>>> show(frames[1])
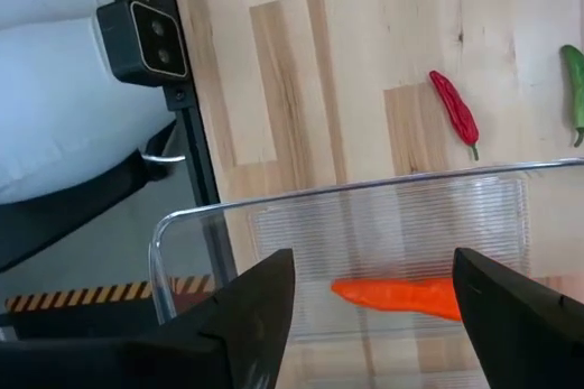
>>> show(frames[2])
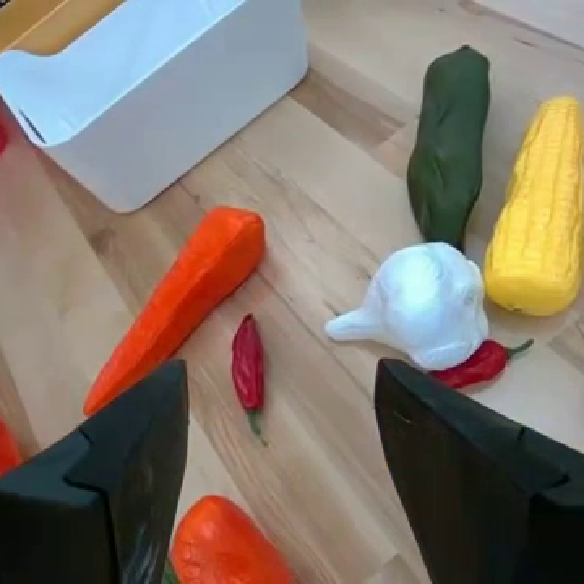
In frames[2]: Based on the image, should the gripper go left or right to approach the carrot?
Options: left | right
left

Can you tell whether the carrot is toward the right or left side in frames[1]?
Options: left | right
right

